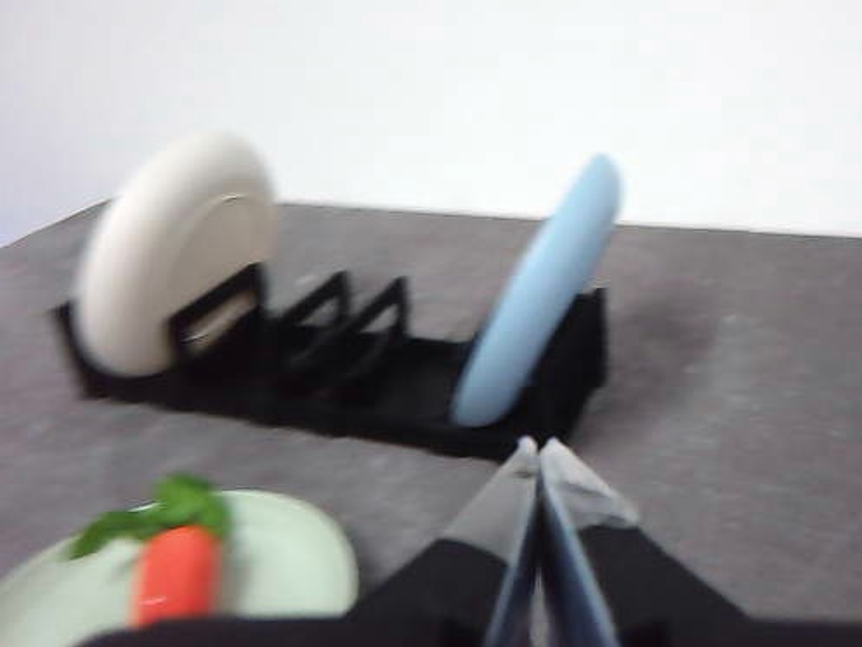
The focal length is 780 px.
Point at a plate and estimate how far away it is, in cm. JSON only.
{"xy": [555, 266], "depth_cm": 41.6}
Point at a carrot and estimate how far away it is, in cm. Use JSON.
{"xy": [177, 564], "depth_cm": 41.1}
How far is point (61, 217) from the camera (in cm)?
109.6
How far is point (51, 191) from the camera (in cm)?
108.3
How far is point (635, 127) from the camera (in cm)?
79.5
